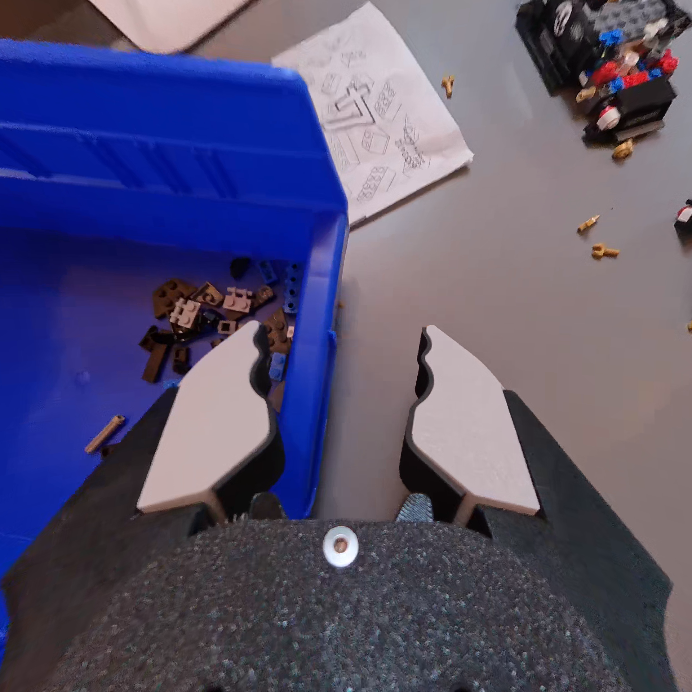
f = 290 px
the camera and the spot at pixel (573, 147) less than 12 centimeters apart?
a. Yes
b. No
b. No
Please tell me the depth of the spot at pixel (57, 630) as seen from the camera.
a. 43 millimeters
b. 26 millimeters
a. 43 millimeters
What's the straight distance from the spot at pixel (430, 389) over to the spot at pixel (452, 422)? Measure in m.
0.014 meters
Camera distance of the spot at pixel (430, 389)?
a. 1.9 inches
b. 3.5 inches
b. 3.5 inches
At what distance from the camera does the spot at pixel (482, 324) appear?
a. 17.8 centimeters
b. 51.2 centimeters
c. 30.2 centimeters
a. 17.8 centimeters
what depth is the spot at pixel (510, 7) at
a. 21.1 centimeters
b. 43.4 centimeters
a. 21.1 centimeters
